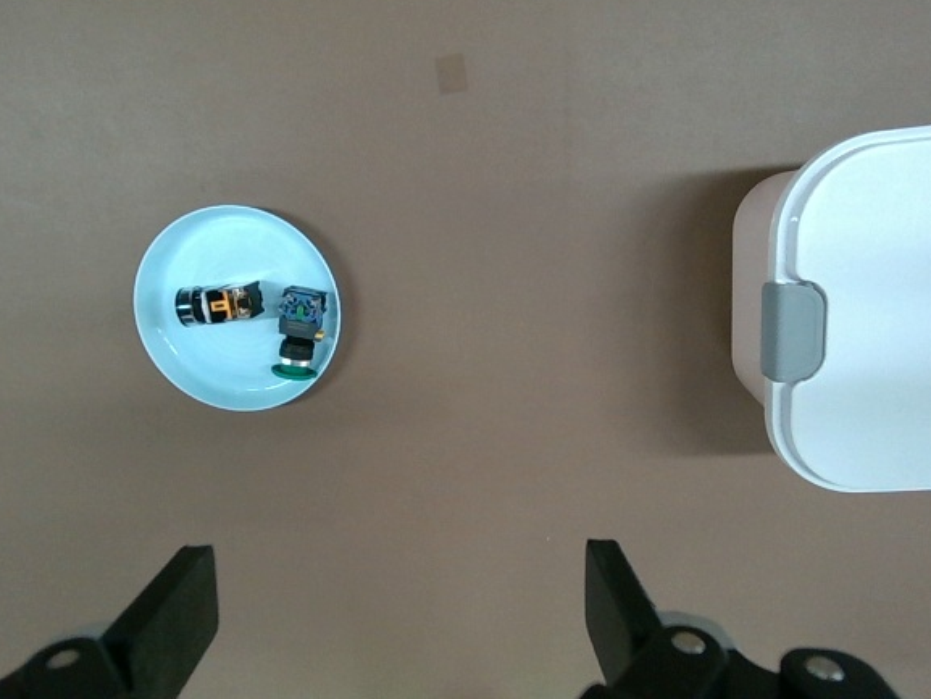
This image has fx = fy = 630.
<question>I'm curious how wide the light blue plate at (189, 368) is. Report lengths in metres. Just the number.</question>
<answer>0.185</answer>
<question>Where along the depth axis is the light blue plate at (189, 368), counting from the camera, in metres? Just the number.</question>
<answer>0.573</answer>
<question>How much is the distance from the orange switch at (217, 304) to the green-capped switch at (297, 338), in metres? Just the number.</question>
<answer>0.073</answer>
<question>Could you work out the distance between the light blue plate at (189, 368) and the white lidded box at (875, 351), in metres? Just the number.</question>
<answer>0.540</answer>
